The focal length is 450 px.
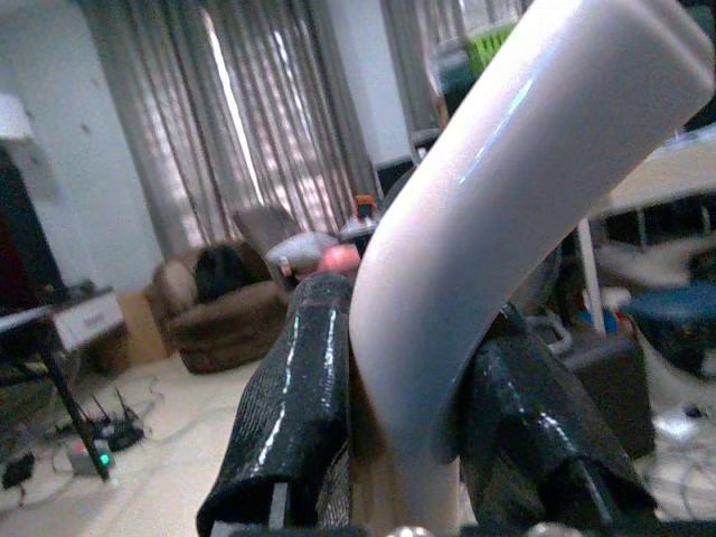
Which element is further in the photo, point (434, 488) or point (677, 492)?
point (677, 492)

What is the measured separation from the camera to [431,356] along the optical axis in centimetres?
6.6

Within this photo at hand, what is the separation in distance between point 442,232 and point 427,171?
0.010 meters

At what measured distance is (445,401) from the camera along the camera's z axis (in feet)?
0.223

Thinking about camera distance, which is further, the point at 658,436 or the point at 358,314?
the point at 658,436

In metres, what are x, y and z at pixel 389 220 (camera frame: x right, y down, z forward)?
(0.005, -0.007, 0.070)

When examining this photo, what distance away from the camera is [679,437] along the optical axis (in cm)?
104.3

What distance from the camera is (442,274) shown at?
6.3 cm

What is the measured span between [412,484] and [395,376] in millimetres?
20

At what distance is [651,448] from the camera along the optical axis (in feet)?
3.405

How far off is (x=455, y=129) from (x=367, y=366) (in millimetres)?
38

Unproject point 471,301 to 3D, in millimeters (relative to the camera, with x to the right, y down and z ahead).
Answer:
(16, 5, 63)

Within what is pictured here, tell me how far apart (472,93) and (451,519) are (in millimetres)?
70

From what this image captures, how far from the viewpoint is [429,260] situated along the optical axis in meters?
0.063

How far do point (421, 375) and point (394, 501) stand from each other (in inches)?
0.96

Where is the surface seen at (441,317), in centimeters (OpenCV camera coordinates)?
(1.2, 0.8, 6.4)

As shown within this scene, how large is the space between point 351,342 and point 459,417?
0.79 inches

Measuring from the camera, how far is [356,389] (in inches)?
2.83

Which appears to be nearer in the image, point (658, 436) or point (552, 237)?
point (552, 237)

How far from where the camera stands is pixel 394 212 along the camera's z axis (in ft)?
0.232

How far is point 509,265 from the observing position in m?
0.063
